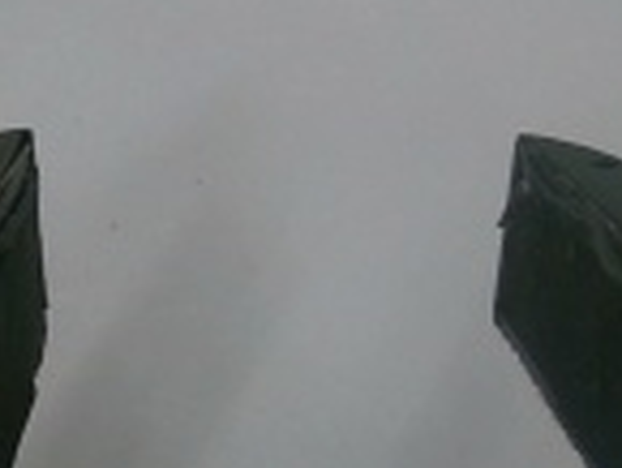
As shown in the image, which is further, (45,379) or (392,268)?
(392,268)

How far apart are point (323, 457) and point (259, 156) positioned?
5.3cm

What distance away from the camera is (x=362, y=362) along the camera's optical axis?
161 millimetres

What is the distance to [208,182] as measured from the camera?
0.16 m

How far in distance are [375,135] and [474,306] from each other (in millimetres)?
36

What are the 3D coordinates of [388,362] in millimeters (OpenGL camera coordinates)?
(13, -22, -162)

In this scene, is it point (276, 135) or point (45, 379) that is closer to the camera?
point (45, 379)

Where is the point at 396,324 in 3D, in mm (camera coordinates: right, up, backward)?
(14, -16, -165)

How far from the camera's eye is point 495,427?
16.3 centimetres

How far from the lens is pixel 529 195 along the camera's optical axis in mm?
108

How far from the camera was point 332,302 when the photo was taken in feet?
0.53

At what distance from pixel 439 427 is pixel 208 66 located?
0.249 feet

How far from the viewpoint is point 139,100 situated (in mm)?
165

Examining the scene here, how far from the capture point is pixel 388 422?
0.16 m

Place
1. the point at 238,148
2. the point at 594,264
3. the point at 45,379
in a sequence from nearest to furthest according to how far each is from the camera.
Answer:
the point at 594,264 < the point at 45,379 < the point at 238,148

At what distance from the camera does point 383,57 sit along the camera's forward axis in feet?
0.59

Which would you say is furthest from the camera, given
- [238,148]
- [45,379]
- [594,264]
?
[238,148]

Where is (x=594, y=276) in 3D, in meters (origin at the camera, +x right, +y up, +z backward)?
(0.027, -0.004, -0.092)

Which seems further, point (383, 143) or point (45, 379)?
point (383, 143)

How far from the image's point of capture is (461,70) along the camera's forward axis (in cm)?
18.4

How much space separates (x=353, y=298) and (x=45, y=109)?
0.208 ft

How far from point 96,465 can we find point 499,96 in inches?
4.04

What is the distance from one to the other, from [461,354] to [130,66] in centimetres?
7.8
